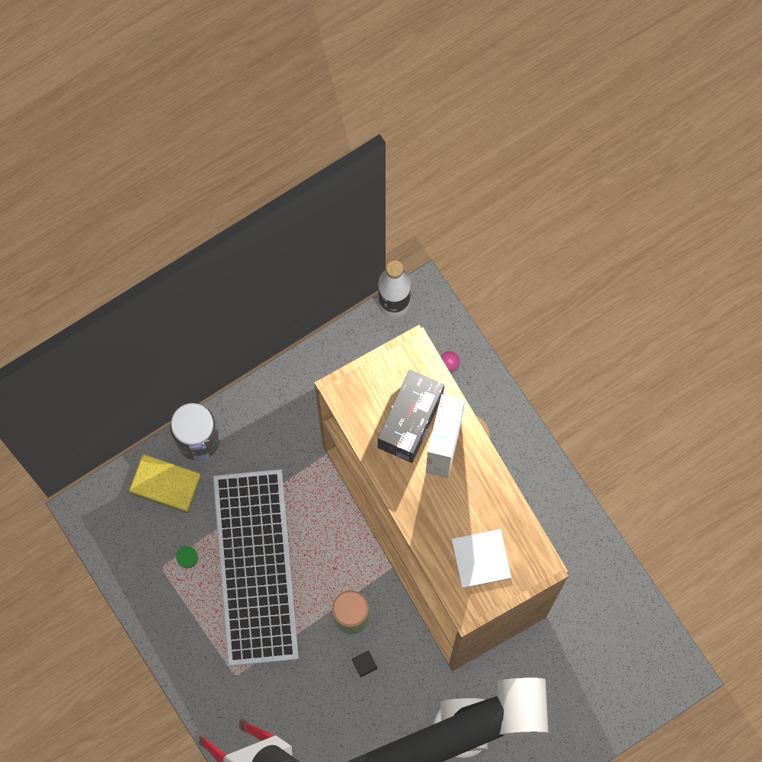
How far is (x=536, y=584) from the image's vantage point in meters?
3.544

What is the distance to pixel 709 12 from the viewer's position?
16.722 ft

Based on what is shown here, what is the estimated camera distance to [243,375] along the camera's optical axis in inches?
192.60

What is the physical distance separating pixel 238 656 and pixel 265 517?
0.861ft

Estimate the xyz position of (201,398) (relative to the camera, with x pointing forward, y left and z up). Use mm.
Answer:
(4854, 399, -38)

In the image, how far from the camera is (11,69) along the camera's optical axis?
16.622ft

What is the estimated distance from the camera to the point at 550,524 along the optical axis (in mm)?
4090

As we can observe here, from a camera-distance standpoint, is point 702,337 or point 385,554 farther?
point 702,337

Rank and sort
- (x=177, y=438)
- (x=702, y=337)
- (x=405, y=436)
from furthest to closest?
(x=702, y=337)
(x=177, y=438)
(x=405, y=436)

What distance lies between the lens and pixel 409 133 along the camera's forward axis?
16.494ft

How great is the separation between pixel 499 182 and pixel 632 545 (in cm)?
88.5

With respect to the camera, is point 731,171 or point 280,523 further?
point 731,171

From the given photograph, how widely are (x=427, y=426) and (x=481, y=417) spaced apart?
57.5 centimetres

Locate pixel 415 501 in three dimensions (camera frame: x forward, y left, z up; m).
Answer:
(3.577, -0.057, -0.197)

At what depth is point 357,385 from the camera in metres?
3.624

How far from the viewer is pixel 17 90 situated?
198.99 inches

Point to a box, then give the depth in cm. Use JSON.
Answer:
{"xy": [444, 436], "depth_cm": 342.9}

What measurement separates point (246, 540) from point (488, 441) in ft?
2.175
